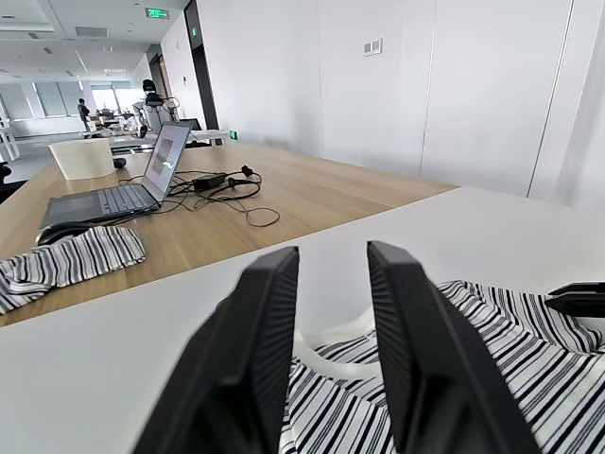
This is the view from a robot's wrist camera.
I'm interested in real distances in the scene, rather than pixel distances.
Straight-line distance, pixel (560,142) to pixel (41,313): 55.5 inches.
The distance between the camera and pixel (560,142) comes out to 38.0 inches.
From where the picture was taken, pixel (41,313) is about 15.5 inches away.
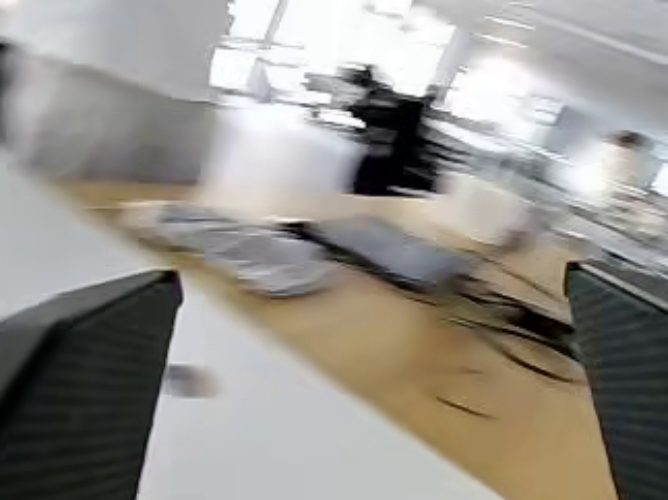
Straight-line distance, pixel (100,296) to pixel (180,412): 15.6 inches.
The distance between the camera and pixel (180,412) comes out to 18.1 inches.
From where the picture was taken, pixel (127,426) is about 3.5 inches away.
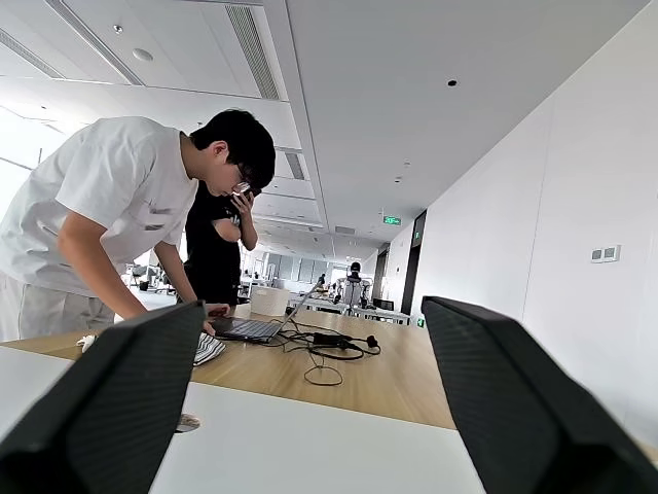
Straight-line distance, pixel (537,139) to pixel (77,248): 89.0 inches.
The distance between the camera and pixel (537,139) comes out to 73.1 inches.
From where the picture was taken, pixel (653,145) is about 44.5 inches away.
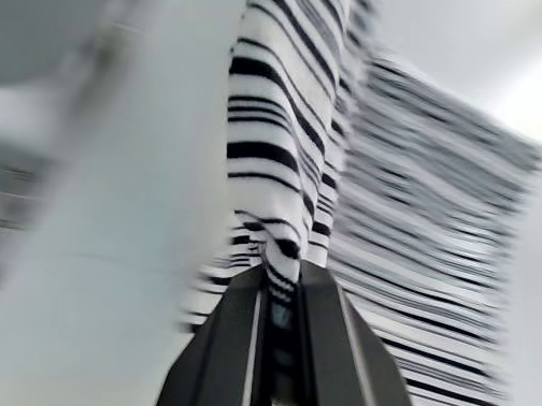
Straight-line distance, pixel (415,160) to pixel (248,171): 8.7 inches.
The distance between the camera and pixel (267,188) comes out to 3.1 inches.
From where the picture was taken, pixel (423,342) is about 8.4 inches away.
